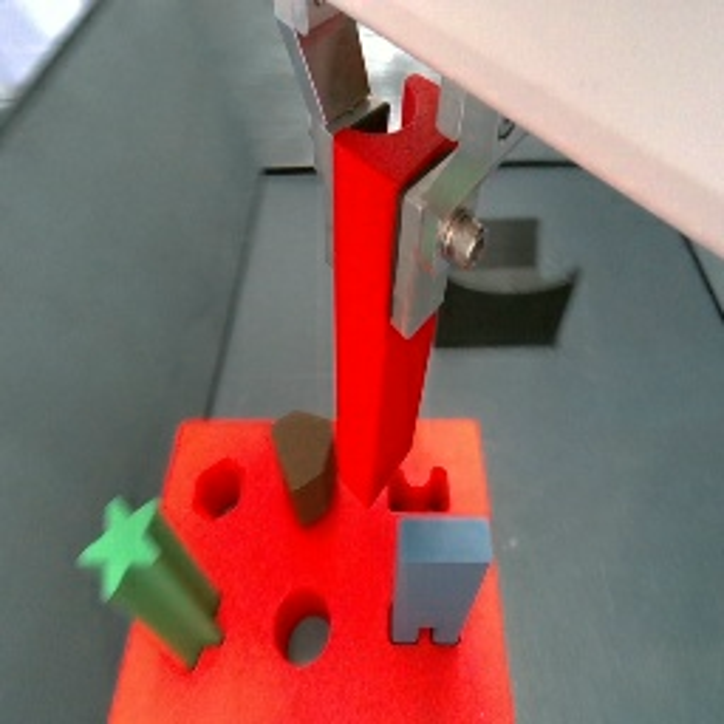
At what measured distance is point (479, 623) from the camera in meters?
0.269

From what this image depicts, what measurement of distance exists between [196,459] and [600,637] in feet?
1.001

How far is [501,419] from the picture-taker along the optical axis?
394mm

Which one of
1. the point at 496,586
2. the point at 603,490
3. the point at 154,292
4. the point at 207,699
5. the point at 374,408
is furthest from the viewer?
the point at 154,292

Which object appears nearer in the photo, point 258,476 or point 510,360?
point 258,476

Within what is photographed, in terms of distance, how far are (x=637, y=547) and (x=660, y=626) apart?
1.69 inches

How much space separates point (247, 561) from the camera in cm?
29.3

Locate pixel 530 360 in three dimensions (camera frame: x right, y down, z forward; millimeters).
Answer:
(169, -3, 424)

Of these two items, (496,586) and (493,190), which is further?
(493,190)

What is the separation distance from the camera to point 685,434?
1.244ft

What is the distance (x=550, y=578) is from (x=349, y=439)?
0.218 meters

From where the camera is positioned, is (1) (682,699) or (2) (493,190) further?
(2) (493,190)

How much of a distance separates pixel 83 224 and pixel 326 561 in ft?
0.945

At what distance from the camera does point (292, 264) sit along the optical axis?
50.2cm

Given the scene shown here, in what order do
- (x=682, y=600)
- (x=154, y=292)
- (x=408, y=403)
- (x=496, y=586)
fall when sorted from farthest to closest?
1. (x=154, y=292)
2. (x=682, y=600)
3. (x=496, y=586)
4. (x=408, y=403)

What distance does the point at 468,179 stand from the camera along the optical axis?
10.6 cm

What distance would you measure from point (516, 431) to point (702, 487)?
14.8 cm

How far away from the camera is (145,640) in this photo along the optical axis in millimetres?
271

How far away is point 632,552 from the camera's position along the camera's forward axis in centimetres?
33.4

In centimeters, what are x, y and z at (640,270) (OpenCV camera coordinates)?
(31.1, -7.7, 47.6)

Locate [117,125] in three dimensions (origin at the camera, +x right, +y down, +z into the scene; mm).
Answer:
(-228, -173, 423)

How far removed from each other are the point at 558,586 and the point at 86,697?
323mm

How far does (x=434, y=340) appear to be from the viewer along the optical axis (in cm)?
43.1
